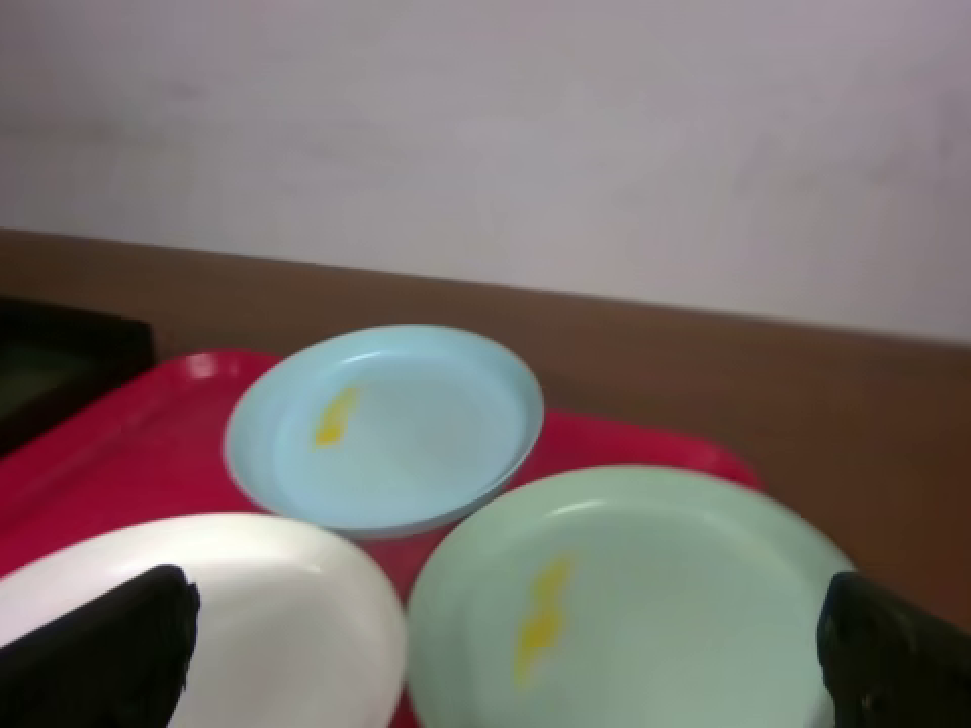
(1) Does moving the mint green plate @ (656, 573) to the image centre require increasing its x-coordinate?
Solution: No.
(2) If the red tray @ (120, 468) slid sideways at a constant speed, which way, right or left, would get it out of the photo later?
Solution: Right.
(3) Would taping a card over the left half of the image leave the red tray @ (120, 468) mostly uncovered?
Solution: No.
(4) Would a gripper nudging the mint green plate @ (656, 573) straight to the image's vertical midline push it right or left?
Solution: Left.
